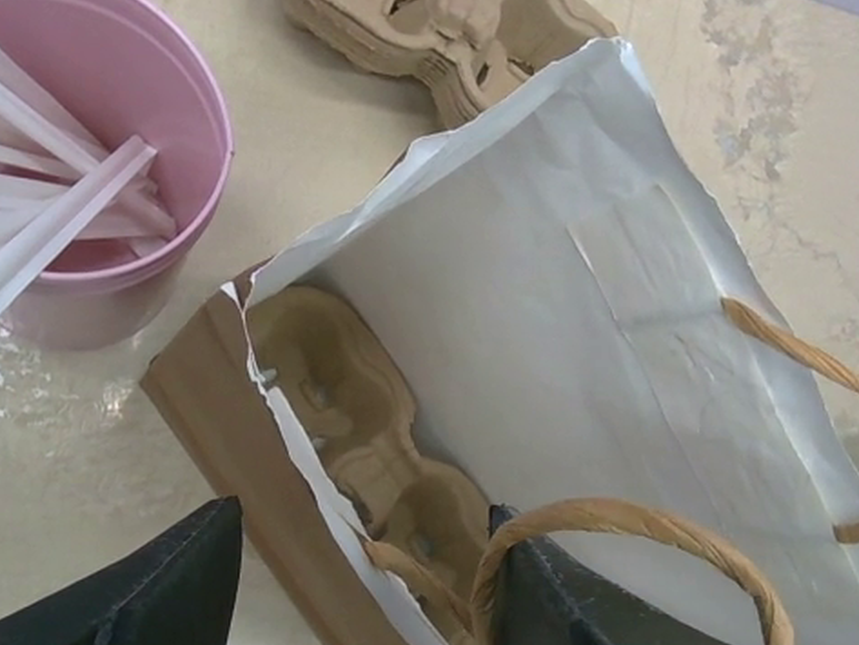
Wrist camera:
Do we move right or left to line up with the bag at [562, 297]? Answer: From what I can see, right.
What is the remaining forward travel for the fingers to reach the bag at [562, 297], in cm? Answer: The bag at [562, 297] is 10.5 cm ahead.
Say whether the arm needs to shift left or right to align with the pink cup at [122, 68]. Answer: Pretty sure it's left.
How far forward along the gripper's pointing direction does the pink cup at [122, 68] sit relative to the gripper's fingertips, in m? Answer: 0.197 m forward.
